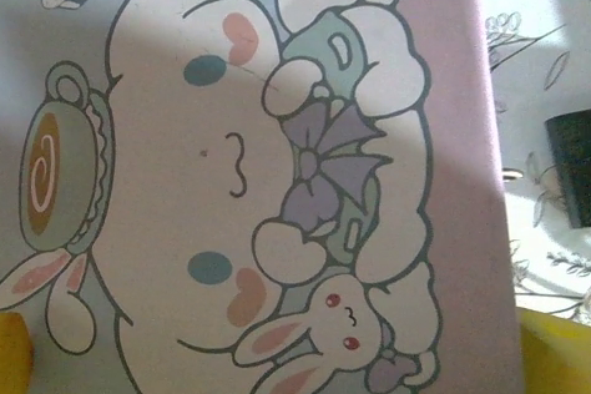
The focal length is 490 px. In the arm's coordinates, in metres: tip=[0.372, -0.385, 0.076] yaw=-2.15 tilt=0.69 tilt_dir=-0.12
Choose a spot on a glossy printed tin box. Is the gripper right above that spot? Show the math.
Glossy printed tin box: pixel (193, 121)
Spot straight below the gripper: (253, 336)
Offset right in the image ≈ -0.003 m
Offset up in the image ≈ 0.039 m
Image right, in the arm's axes = (cos(yaw), sin(yaw)) = (cos(-2.15), sin(-2.15)) = (-0.547, -0.837)
Image up, in the arm's axes = (-sin(yaw), cos(yaw)) = (0.837, -0.547)
Move = offset right × image right + offset up × image up = -0.003 × (-0.547, -0.837) + 0.039 × (0.837, -0.547) = (0.034, -0.019) m
Target = tip + move = (0.372, -0.385) + (0.034, -0.019) = (0.406, -0.404) m
Distance to move = √(0.034² + (-0.019)²) = 0.039 m
Lined up (within 0.02 m)? 0.039 ≥ 0.02, so no
